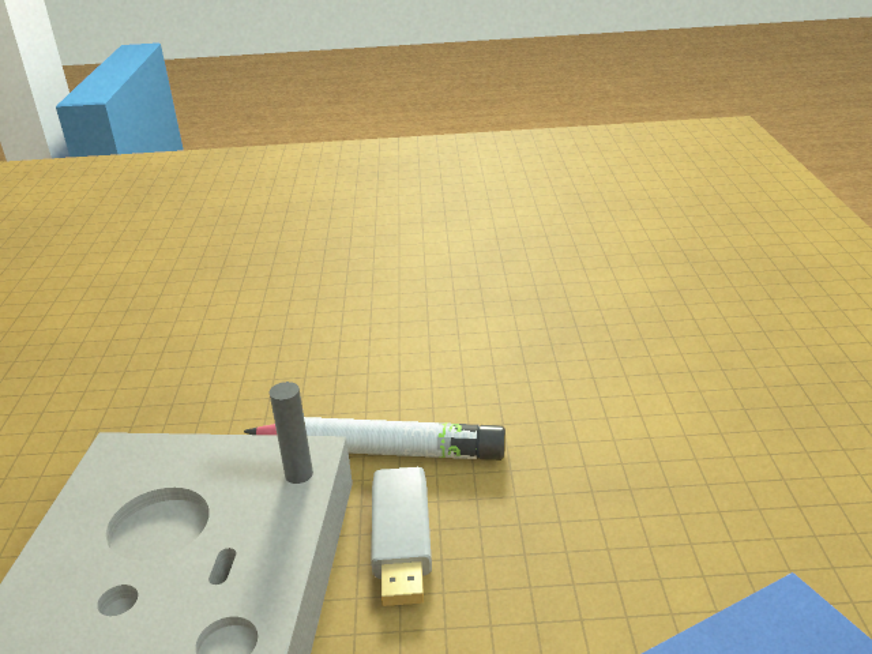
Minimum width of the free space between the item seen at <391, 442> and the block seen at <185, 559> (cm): 1.2 cm
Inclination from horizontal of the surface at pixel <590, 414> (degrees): 0°
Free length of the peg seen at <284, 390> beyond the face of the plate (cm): 3.2 cm
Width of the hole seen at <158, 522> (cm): 3.0 cm
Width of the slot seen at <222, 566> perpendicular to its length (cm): 0.5 cm
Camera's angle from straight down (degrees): 58°
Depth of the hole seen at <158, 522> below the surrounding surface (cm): 0.5 cm
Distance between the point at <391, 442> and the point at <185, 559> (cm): 8.4 cm
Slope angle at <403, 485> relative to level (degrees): 0°
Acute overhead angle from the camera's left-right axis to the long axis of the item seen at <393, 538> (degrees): 87°
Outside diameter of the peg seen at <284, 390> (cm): 0.9 cm
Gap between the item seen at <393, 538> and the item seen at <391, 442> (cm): 1.1 cm
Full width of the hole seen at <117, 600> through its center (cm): 1.1 cm
